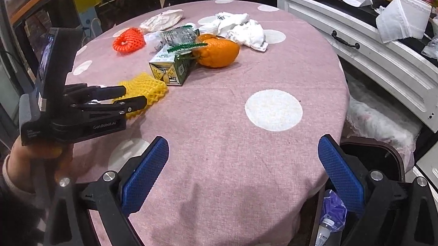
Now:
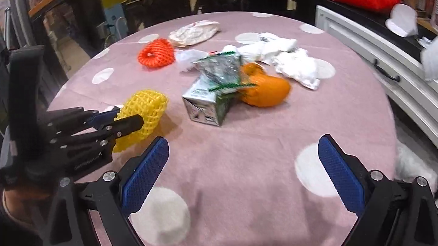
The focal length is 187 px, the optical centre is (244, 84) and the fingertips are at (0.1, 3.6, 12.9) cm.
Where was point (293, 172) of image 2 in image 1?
[243, 113]
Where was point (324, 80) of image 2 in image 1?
[274, 44]
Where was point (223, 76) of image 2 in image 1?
[181, 41]
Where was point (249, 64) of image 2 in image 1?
[204, 34]
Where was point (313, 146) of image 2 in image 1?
[262, 92]
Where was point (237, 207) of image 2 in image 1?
[195, 144]
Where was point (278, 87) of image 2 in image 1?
[227, 46]
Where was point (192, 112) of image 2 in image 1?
[158, 76]
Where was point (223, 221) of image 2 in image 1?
[185, 158]
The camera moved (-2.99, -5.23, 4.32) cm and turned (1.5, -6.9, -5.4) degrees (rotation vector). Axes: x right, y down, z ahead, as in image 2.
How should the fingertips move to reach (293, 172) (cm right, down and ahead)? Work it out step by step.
Same point in image 1: (243, 113)
Lens distortion: too large to triangulate
Depth by eye ≈ 17.9 cm
Right of the camera ≈ 5.2 cm
Down from the camera ≈ 9.4 cm
Offset = (right, down, depth) - fingertips = (5.2, 9.4, 17.9) - (0.1, 3.6, 12.9) = (5.1, 5.8, 5.0) cm
Between the fingers? no
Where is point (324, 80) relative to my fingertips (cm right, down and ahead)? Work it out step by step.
Same point in image 1: (274, 44)
Lens distortion: small
Corrected for the turn = (274, 44) rotated by (-1.5, 6.9, 5.4) degrees = (301, 52)
Parallax in y = 52 - 80 = -28 px
Pixels from centre = 52 - 84 = -32 px
Depth = (focal length * move down - pixels from centre * move ahead) / parallax = (187 * (-5.23) - (-32) * 4.32) / (-28) = (-978.01 - (-138.24)) / (-28) = -839.77 / (-28) = 30.0 cm
Right of the camera ≈ 13.8 cm
Down from the camera ≈ -0.7 cm
Offset = (right, down, depth) - fingertips = (13.8, -0.7, 30.0) - (0.1, 3.6, 12.9) = (13.7, -4.3, 17.1) cm
Between the fingers? no
